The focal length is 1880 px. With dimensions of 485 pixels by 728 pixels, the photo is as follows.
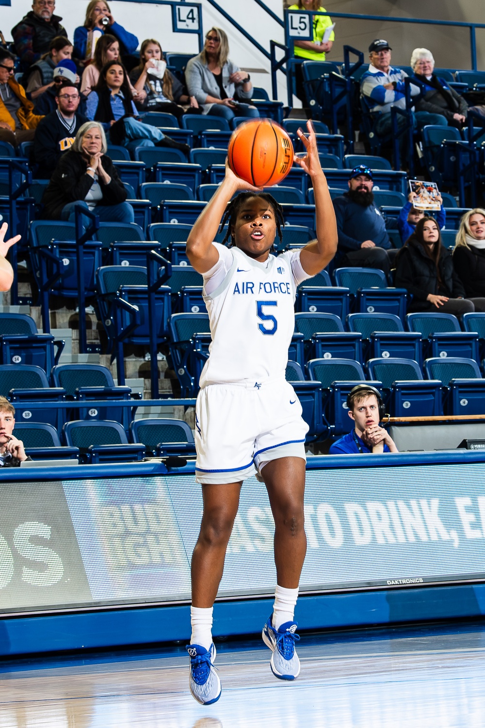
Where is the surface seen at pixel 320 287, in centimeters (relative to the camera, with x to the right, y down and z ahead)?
(69, -67, 1658)

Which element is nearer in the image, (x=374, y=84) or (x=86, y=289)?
(x=86, y=289)

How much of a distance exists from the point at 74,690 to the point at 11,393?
253 inches

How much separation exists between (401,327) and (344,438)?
6.37 m

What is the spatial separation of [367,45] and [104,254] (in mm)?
17144

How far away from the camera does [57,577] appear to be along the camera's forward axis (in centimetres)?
794

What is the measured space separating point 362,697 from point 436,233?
12.4 metres

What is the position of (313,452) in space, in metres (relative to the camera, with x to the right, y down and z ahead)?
(0.57, 0.71, 15.20)

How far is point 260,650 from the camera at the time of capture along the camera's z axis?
308 inches

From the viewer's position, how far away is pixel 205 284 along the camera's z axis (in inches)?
264

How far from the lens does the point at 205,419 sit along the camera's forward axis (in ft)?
21.5

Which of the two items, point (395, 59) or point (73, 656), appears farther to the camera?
point (395, 59)

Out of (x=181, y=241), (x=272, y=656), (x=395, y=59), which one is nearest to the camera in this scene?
(x=272, y=656)

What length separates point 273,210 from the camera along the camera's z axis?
22.8ft

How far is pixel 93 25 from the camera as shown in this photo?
2172cm

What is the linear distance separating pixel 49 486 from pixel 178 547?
25.2 inches

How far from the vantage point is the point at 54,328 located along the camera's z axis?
16437mm

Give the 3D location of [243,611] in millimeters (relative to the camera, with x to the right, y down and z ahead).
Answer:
(5, 1082, 8211)

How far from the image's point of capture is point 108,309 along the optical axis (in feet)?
50.8

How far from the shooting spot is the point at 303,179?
21437mm

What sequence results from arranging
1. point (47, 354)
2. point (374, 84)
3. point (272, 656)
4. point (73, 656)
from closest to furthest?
point (272, 656) < point (73, 656) < point (47, 354) < point (374, 84)

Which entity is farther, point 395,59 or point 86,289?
point 395,59

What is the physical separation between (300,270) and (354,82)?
18.5m
